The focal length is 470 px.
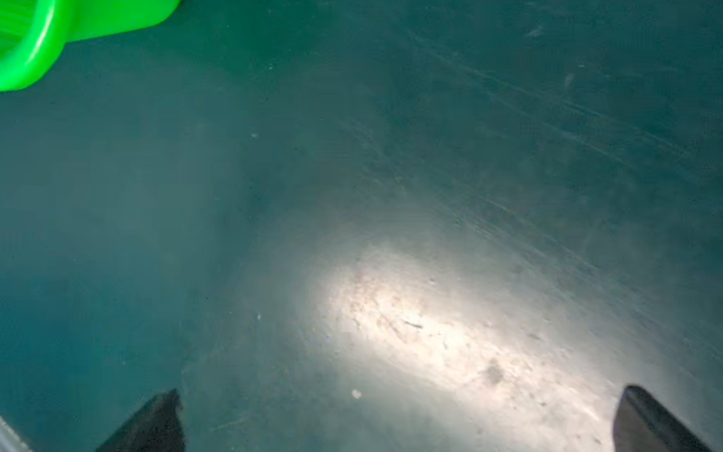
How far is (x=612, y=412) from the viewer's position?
21.2 centimetres

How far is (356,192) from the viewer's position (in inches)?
9.89

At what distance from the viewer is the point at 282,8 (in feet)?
0.806

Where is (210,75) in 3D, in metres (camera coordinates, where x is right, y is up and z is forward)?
(-0.091, 0.086, 0.283)

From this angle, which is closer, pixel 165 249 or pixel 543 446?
pixel 543 446

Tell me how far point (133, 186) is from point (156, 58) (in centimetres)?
9.0

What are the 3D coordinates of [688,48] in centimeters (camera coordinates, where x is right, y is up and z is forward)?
(12.1, 6.1, 16.2)

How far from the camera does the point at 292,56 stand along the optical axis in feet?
0.822

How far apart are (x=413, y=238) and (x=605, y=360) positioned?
0.320 feet

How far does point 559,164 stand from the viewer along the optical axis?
0.196 metres

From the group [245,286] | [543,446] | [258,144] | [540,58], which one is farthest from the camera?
[245,286]

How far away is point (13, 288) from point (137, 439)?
1.548ft

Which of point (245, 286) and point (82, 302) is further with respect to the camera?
point (82, 302)

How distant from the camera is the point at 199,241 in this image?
32.2cm

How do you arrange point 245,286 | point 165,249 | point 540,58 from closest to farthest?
point 540,58
point 245,286
point 165,249

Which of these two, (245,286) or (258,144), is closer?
(258,144)

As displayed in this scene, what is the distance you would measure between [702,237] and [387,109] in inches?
5.58

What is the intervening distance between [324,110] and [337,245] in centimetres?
7.0

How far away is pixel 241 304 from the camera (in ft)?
1.035

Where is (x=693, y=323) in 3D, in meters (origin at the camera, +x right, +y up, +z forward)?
(0.131, -0.035, 0.187)

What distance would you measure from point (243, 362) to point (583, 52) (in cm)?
26.5

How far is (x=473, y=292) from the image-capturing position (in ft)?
0.759

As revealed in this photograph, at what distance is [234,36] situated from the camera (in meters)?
0.268
